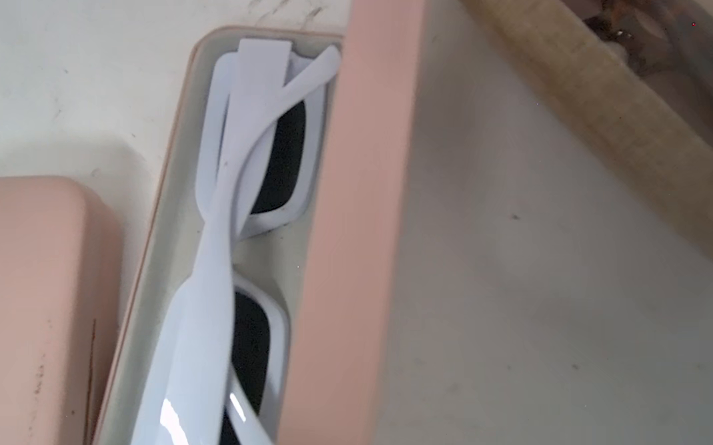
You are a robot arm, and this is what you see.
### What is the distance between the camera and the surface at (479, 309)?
about 6.3 inches

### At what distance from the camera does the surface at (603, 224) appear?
about 6.7 inches

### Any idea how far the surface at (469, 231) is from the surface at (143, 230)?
about 4.7 inches

